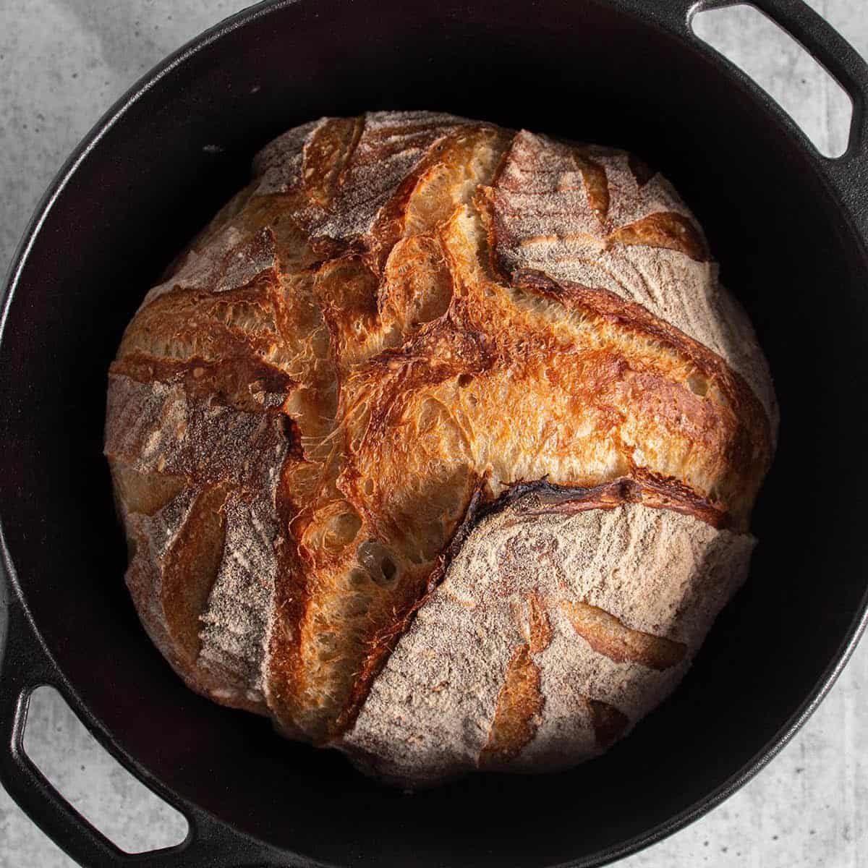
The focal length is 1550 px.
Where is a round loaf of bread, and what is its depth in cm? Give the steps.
Position in the image: (438, 445)
Opposite edges: (318, 742), (563, 143)
Apparent size = √((563 - 318)² + (742 - 143)²) = 647 px
True size ≈ 20.5 cm
Depth = focal length · true size / apparent size = 1550 · 20.5 / 647 = 49.1 cm
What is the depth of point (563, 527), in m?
0.476
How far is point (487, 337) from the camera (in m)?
0.477
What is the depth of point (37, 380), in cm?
53.9
